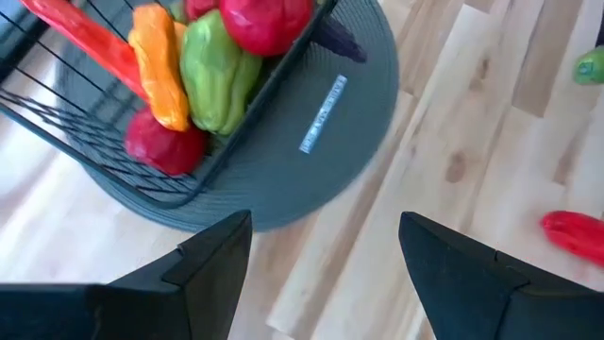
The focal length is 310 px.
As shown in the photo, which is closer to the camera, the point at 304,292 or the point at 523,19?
the point at 304,292

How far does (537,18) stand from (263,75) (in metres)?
0.35

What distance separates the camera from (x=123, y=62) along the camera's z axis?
0.27 metres

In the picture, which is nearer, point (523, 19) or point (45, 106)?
point (45, 106)

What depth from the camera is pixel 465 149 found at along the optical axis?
12.91 inches

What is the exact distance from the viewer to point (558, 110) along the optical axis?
13.43 inches

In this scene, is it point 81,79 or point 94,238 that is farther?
point 81,79

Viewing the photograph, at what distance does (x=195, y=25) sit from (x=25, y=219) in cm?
25.5

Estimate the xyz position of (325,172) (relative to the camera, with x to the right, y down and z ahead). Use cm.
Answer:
(2.2, -0.1, 31.7)

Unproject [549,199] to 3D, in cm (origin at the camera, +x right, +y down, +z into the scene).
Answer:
(25.8, 2.8, 31.8)

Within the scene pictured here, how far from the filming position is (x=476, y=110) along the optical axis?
1.109 feet

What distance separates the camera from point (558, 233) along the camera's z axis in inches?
11.28

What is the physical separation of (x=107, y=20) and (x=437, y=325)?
1.372 feet

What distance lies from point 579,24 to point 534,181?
214mm

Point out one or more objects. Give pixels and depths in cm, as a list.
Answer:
- basket (114, 142): 31.6 cm

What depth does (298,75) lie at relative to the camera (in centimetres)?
33.8

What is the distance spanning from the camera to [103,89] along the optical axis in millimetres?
327

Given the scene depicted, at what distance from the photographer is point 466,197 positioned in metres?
0.32
